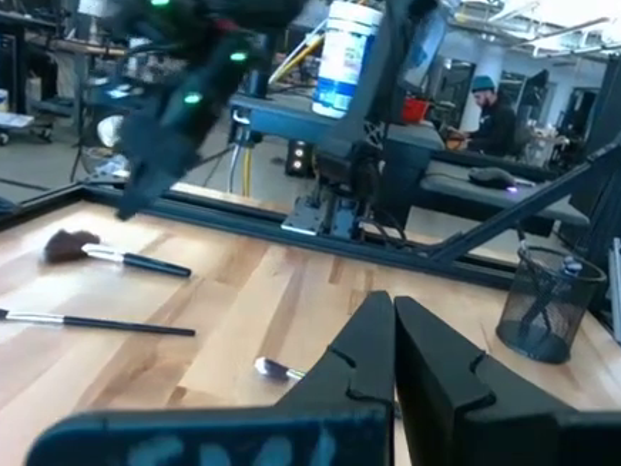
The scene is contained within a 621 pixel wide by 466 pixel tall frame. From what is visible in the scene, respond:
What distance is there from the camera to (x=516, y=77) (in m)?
3.698

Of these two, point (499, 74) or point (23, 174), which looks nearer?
point (23, 174)

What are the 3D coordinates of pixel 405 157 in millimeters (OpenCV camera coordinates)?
(195, -154, 927)

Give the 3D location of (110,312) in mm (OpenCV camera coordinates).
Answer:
(-172, 69, 418)

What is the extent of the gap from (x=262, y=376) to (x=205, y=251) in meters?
0.245

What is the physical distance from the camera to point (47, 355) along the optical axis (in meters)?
0.353

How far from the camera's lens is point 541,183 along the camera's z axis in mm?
1160

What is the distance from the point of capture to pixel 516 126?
378.0 cm

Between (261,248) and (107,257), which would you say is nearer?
(107,257)

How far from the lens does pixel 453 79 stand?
3768 millimetres

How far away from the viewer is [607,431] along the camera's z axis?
0.034m

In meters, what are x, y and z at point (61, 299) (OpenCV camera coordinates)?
(-0.216, 0.059, 0.425)

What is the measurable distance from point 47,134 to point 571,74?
4.373m

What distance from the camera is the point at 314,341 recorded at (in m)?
0.429

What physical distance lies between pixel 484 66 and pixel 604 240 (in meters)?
3.602

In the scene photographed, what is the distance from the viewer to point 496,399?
59 millimetres

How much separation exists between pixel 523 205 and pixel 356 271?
242mm

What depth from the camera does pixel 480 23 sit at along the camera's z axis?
368.4 centimetres

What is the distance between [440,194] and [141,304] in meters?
0.658

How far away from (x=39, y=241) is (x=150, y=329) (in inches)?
8.44

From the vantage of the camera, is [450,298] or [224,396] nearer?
[224,396]

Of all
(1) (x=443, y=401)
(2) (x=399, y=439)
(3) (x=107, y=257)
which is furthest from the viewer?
(3) (x=107, y=257)

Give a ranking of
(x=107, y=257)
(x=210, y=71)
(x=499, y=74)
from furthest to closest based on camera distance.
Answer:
1. (x=499, y=74)
2. (x=107, y=257)
3. (x=210, y=71)
